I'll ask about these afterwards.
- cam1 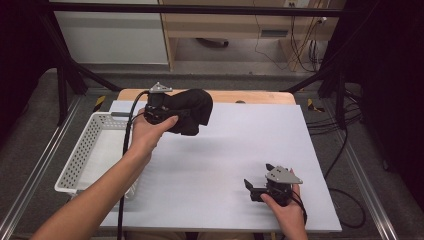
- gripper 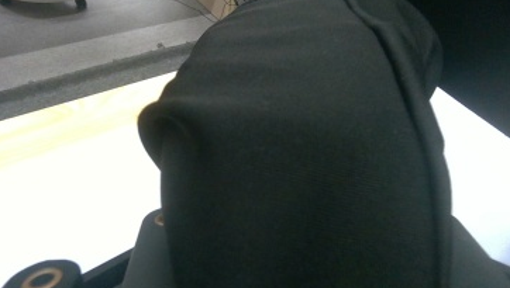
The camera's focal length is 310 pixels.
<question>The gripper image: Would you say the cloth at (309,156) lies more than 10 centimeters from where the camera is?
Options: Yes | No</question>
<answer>No</answer>
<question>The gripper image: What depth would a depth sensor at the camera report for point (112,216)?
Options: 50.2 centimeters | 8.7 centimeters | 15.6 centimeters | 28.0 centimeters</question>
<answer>28.0 centimeters</answer>
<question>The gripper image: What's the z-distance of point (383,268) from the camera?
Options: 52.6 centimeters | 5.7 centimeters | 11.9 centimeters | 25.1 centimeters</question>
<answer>5.7 centimeters</answer>
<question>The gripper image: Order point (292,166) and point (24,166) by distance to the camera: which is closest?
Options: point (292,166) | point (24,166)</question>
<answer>point (292,166)</answer>
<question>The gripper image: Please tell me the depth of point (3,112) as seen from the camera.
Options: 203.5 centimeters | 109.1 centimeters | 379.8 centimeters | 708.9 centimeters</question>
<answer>109.1 centimeters</answer>
